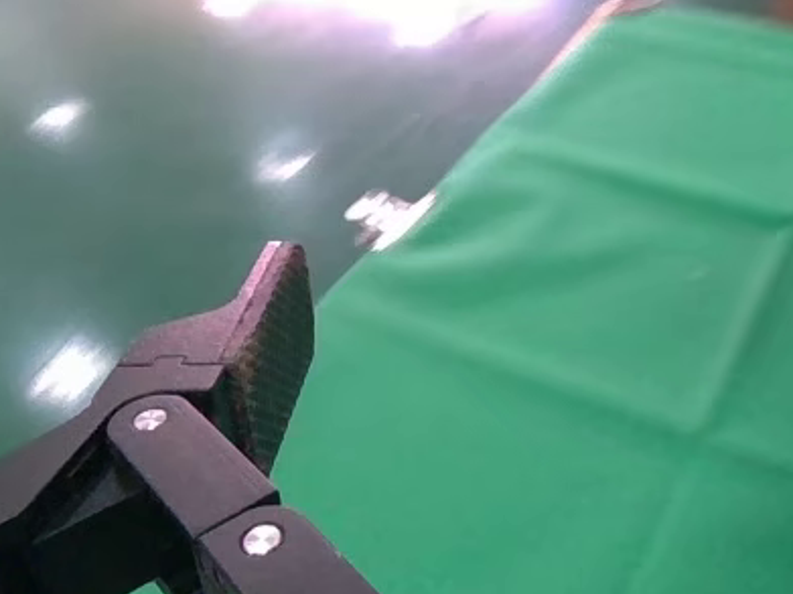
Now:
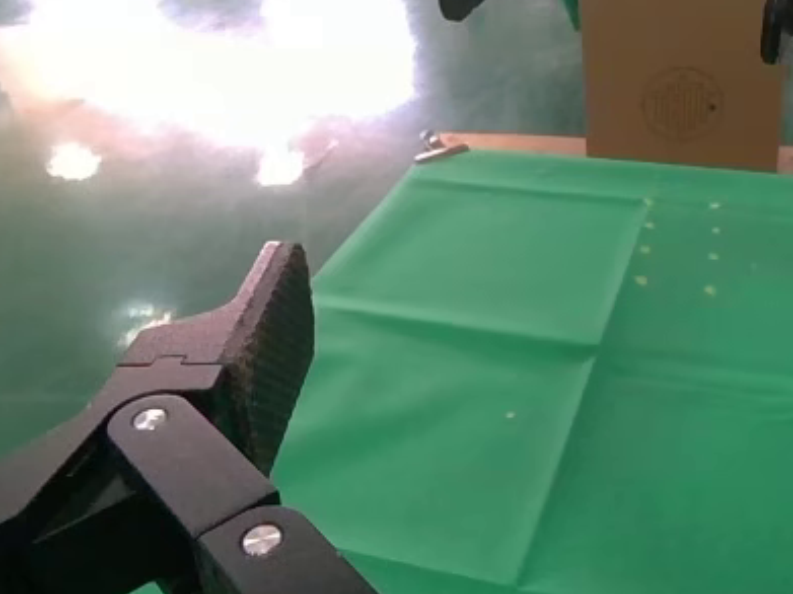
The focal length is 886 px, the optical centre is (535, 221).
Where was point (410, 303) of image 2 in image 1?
[600, 151]
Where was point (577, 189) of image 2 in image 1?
[775, 60]
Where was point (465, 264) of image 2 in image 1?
[656, 120]
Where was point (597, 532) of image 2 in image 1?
[785, 398]
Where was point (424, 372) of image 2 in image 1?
[613, 219]
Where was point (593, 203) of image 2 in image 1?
[792, 76]
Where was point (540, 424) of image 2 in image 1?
[730, 286]
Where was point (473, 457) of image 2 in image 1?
[661, 307]
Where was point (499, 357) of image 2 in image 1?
[690, 216]
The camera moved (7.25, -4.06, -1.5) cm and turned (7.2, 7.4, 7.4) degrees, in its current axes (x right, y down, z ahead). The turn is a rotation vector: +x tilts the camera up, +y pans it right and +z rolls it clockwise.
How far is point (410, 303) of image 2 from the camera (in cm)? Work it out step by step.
Match in image 1: (600, 151)
Lens distortion: small
Corrected for the turn = (600, 151) rotated by (-7.2, -7.4, -7.4) degrees = (483, 262)
Parallax in x = 483 − 410 = 73 px
Pixels from centre = 483 − 535 = -52 px
Depth = (focal length × move right − pixels from centre × move ahead) / parallax = (886 × 7.25 − (-52) × (-1.5)) / 73 = (6423.5 − 78) / 73 = 6345.5 / 73 = 86.9 cm
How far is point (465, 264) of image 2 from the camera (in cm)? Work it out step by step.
Match in image 1: (656, 120)
Lens distortion: small
Corrected for the turn = (656, 120) rotated by (-7.2, -7.4, -7.4) degrees = (534, 225)
Parallax in x = 534 − 465 = 69 px
Pixels from centre = 534 − 535 = -1 px
Depth = (focal length × move right − pixels from centre × move ahead) / parallax = (886 × 7.25 − (-1) × (-1.5)) / 69 = (6423.5 − 1.5) / 69 = 6422 / 69 = 93.1 cm
